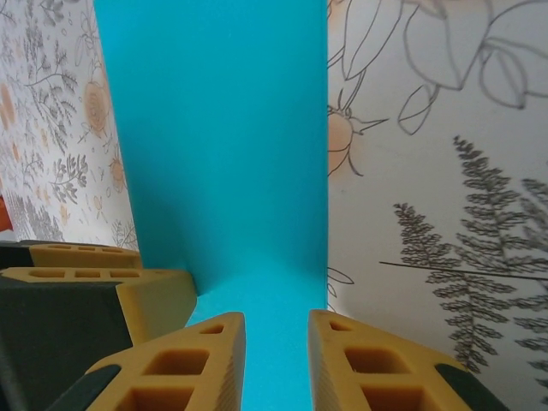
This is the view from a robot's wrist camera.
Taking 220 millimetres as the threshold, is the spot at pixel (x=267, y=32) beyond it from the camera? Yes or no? no
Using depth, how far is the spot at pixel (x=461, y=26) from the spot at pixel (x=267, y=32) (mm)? approximately 49 millimetres
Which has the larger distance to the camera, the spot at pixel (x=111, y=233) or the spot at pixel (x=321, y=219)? the spot at pixel (x=111, y=233)
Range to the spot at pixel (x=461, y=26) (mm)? approximately 62 millimetres
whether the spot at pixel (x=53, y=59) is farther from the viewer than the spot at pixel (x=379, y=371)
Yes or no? yes
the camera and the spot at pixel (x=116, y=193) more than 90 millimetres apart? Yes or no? yes
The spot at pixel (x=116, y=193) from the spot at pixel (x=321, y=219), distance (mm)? approximately 145 millimetres
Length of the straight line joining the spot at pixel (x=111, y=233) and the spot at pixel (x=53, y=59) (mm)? approximately 116 millimetres
